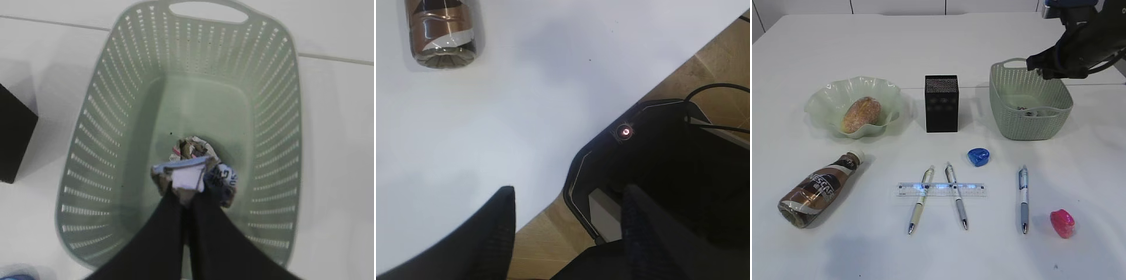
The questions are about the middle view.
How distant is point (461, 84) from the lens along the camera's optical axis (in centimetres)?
31.4

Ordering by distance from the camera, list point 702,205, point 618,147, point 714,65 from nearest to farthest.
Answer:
1. point 702,205
2. point 618,147
3. point 714,65

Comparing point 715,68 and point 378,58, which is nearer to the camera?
point 378,58

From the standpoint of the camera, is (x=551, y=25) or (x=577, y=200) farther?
(x=577, y=200)

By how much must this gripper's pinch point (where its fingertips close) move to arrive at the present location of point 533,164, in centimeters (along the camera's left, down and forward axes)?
(3.6, 0.6, 19.8)

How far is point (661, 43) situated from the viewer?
1.084 feet

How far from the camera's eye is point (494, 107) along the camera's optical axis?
0.316m

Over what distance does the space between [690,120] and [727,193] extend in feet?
1.374

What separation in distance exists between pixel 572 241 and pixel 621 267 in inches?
33.57

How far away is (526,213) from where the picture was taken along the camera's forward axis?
0.317 meters

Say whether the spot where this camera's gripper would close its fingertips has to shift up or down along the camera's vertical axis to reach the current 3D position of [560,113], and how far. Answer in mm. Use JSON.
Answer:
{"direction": "up", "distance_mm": 51}

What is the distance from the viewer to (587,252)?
1.026 feet

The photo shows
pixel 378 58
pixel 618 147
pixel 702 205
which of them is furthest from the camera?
pixel 618 147

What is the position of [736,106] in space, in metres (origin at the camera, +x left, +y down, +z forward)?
(-0.657, -0.093, 1.106)

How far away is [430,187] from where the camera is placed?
1.018 feet

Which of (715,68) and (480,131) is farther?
(715,68)

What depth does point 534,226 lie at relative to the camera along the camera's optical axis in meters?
1.086

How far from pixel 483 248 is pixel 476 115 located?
25.1cm

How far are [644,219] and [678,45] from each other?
0.959ft

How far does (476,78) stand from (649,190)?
0.482m

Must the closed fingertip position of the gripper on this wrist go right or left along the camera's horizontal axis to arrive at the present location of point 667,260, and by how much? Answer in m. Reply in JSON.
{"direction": "right", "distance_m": 0.023}

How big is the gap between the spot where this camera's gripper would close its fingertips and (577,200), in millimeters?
864

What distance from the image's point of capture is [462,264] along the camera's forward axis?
0.067m

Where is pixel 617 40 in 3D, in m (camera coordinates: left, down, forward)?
(-0.060, -0.103, 0.327)

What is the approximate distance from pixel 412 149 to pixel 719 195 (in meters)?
0.463

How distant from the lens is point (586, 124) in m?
0.323

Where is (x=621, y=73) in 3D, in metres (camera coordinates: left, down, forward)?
(-0.066, -0.065, 0.327)
